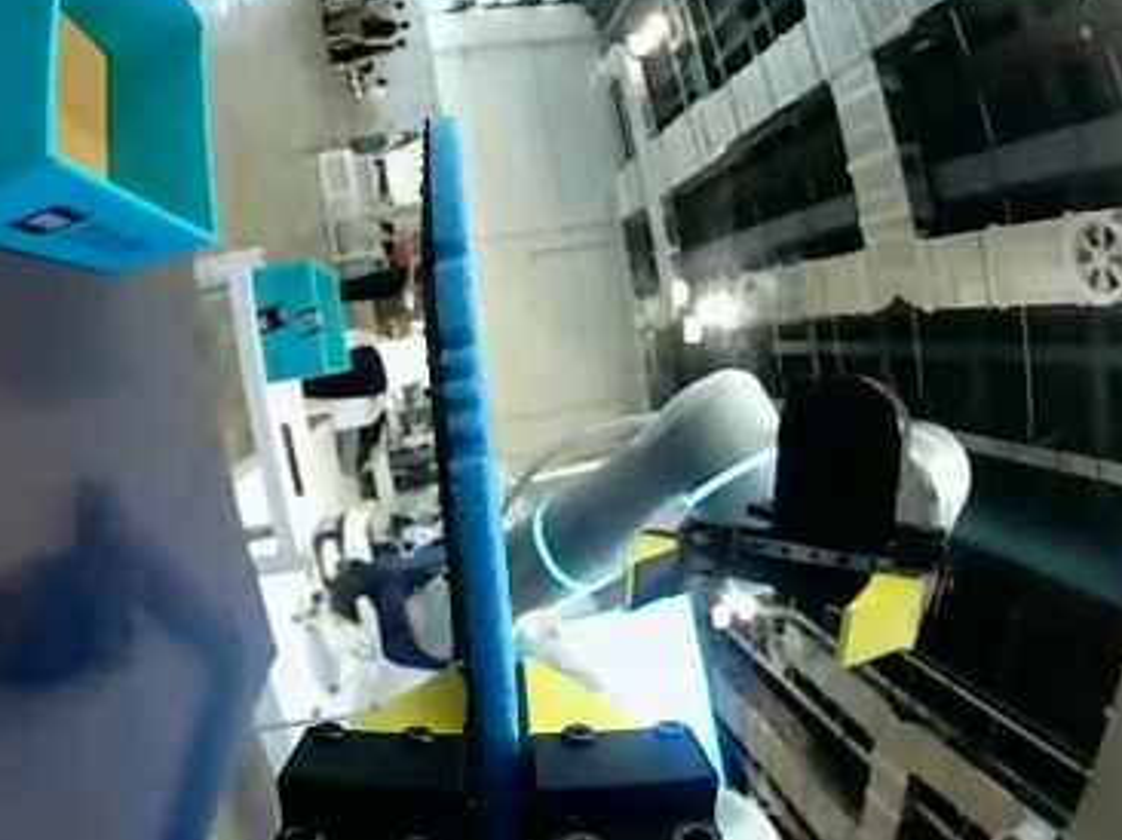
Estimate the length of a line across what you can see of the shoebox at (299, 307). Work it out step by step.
True span ≈ 28.6 cm
Opposite edges: (293, 261), (309, 376)
Span in the image = √((309 − 293)² + (376 − 261)²) = 116 px
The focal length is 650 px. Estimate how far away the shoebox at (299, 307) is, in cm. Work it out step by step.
Distance = focal length × true span / span in the image = 650 × 28.6 / 116 = 160.3 cm
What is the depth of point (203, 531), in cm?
82.6
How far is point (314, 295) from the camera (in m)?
1.502
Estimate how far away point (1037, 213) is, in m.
3.970
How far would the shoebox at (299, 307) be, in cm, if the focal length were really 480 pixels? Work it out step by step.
Distance = focal length × true span / span in the image = 480 × 28.6 / 116 = 118.3 cm
